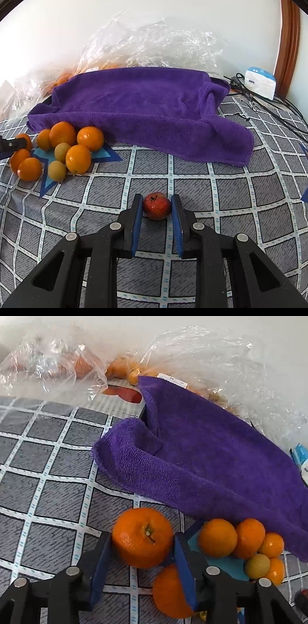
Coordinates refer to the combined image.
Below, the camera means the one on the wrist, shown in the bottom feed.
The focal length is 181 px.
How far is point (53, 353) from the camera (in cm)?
18.4
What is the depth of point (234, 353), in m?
0.27
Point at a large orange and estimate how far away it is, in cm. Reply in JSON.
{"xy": [143, 541], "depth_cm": 10.5}
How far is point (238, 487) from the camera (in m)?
0.21
